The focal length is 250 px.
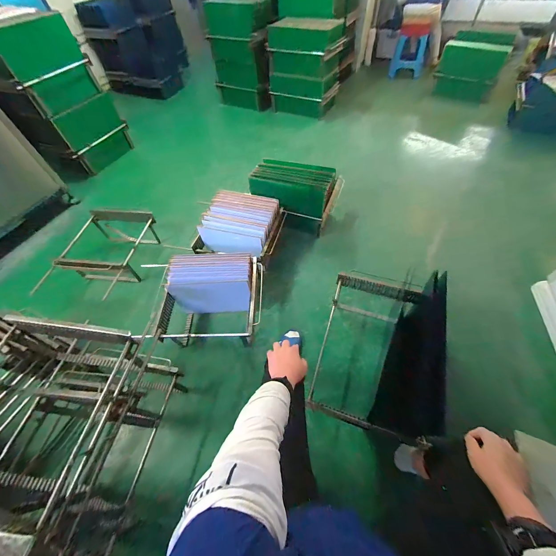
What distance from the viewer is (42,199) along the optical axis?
2099 mm

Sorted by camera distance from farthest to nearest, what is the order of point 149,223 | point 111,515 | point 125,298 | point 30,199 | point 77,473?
point 30,199
point 125,298
point 149,223
point 111,515
point 77,473

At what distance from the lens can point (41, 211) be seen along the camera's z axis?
2.121 m

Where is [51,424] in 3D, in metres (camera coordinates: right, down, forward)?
(-0.878, 0.566, 0.962)

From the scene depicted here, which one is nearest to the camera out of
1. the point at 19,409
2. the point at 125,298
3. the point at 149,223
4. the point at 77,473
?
the point at 77,473

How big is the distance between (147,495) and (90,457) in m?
0.343

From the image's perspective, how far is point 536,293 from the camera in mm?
1535

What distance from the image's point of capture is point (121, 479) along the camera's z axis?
98.3 centimetres

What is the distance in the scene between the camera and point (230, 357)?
4.206 ft

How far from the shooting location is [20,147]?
1.855 meters

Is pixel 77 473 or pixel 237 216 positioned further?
pixel 237 216

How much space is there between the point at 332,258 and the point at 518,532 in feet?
7.119

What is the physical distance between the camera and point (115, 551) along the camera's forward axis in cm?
74.6

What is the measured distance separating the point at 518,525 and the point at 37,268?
7.693 feet

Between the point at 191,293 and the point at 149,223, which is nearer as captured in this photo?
the point at 191,293

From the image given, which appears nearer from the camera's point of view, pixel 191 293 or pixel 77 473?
pixel 77 473

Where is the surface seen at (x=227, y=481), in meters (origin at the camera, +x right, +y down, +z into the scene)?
(-0.051, 0.206, 0.251)

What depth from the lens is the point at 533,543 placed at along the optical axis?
390 millimetres

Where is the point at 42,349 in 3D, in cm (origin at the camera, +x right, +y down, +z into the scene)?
(-96.4, 29.3, 101.8)

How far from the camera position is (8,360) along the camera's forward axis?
0.952 meters

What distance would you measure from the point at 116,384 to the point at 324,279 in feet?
6.542

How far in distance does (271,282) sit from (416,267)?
5.219ft

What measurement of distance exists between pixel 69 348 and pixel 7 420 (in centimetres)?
34.2
